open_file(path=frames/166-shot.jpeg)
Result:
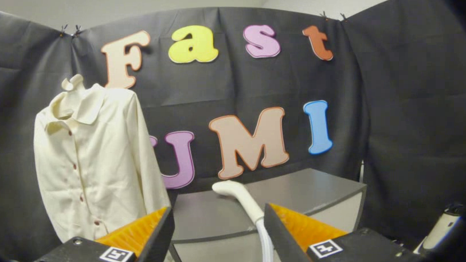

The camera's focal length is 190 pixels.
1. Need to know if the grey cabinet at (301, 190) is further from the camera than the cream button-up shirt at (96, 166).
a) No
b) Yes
b) Yes
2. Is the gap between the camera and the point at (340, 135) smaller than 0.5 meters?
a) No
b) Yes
a) No
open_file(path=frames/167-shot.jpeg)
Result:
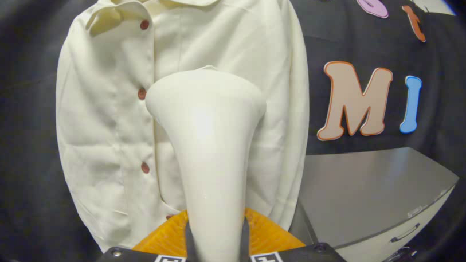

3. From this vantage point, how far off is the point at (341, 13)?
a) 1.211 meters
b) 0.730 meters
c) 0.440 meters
c) 0.440 meters
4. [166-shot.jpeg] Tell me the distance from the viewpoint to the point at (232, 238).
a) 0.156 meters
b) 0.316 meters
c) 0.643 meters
b) 0.316 meters
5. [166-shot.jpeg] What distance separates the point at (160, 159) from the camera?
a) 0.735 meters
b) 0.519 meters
a) 0.735 meters
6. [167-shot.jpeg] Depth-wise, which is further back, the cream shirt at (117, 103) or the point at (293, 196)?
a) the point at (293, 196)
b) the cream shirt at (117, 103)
a) the point at (293, 196)
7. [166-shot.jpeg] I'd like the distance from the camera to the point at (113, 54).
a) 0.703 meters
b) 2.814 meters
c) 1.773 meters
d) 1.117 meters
a) 0.703 meters
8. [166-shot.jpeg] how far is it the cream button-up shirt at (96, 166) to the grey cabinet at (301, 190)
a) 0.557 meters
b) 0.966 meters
a) 0.557 meters
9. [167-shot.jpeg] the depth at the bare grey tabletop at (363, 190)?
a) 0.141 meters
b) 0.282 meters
b) 0.282 meters
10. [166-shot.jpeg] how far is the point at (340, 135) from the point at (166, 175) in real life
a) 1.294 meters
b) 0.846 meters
b) 0.846 meters
